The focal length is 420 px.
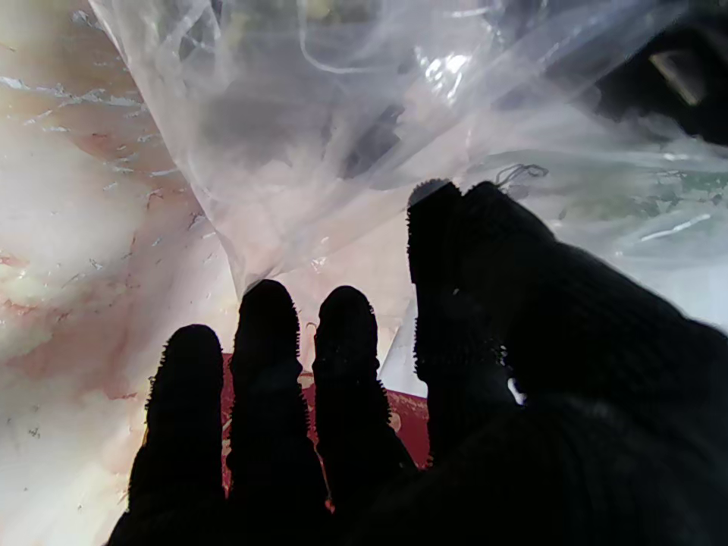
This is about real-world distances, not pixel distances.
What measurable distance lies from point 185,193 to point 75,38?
9.4cm

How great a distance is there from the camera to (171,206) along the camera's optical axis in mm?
249

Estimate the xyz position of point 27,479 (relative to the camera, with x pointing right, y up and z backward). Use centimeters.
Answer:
(-16.0, -9.8, -19.1)

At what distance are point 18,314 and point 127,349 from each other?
59mm

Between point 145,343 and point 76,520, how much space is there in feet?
0.315

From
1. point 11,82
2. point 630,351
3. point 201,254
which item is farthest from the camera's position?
point 201,254

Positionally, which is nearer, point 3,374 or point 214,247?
point 3,374

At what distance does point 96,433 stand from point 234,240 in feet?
0.472

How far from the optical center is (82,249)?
8.08 inches

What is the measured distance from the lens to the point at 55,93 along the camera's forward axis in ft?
0.618

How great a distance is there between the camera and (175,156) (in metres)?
0.247

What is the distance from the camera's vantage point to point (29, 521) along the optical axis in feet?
0.633

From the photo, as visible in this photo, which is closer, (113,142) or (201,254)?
(113,142)

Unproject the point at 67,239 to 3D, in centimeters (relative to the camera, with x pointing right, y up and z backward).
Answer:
(-14.6, 1.7, -19.8)

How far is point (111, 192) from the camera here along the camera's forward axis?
215 mm

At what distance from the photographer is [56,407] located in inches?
7.88

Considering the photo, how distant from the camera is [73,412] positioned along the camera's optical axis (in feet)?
0.682

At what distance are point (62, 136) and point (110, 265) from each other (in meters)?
0.068

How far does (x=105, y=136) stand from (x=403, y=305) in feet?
1.482

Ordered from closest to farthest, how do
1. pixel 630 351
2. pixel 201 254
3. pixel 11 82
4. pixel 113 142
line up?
pixel 630 351
pixel 11 82
pixel 113 142
pixel 201 254

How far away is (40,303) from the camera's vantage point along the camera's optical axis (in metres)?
0.190

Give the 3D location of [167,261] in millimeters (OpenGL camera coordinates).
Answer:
(-121, 7, -250)

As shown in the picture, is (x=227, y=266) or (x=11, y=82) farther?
(x=227, y=266)
